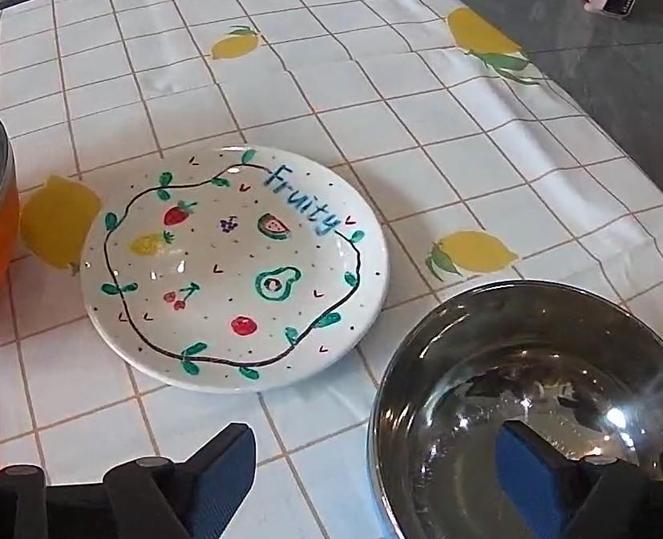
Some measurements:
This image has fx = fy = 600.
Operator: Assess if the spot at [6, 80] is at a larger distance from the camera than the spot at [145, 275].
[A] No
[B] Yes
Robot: [B]
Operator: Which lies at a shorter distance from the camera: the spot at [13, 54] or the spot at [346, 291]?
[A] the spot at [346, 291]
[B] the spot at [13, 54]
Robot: [A]
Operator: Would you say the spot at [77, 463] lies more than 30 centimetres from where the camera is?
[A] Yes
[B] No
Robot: [B]
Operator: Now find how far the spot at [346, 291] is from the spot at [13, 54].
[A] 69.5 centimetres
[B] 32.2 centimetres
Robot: [B]
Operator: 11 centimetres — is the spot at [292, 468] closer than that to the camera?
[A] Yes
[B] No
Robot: [B]
